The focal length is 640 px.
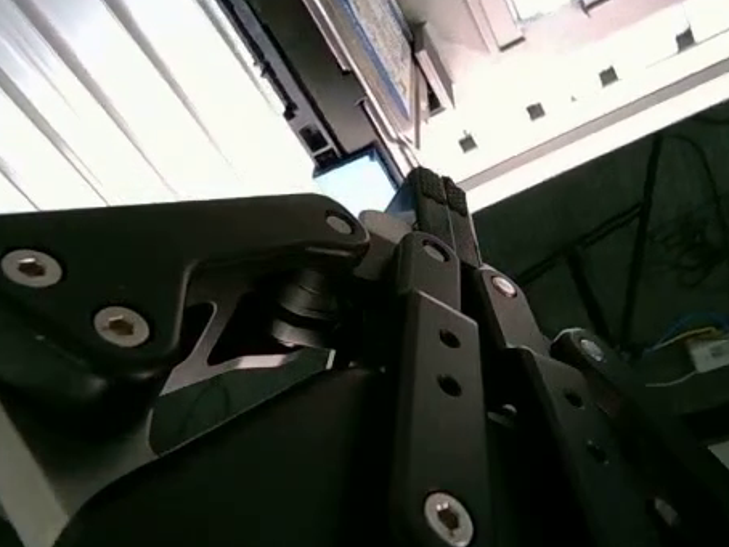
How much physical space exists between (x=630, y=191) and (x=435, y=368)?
1268 millimetres

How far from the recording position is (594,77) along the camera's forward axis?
0.316 m

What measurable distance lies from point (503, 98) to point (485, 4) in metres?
0.055

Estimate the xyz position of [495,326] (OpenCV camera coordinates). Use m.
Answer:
(0.024, 0.009, 0.114)

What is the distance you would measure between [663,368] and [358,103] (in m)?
1.546

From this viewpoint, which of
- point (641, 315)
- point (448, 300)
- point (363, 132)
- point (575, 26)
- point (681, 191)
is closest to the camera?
point (448, 300)

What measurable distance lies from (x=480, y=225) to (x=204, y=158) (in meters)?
1.002

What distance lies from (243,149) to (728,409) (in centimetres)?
163.7

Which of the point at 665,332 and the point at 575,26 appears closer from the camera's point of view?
the point at 575,26

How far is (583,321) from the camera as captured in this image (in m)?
1.401

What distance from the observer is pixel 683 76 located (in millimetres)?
314

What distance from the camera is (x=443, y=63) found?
0.307 meters

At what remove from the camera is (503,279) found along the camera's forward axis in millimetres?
132

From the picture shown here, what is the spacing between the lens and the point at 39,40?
318 millimetres

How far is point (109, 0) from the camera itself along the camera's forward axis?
12.03 inches

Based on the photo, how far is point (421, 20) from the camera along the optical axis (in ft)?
0.968

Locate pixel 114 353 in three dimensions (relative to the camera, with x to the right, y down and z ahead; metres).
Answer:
(-0.027, 0.009, 0.070)

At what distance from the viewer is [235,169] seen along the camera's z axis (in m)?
0.357

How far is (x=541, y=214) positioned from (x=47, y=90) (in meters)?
1.078

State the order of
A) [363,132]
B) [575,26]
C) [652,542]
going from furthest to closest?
[575,26]
[363,132]
[652,542]

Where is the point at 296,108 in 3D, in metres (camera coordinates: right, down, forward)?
(-0.019, -0.045, 0.174)

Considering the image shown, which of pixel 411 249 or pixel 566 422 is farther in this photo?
pixel 411 249

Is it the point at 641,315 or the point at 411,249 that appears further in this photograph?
the point at 641,315
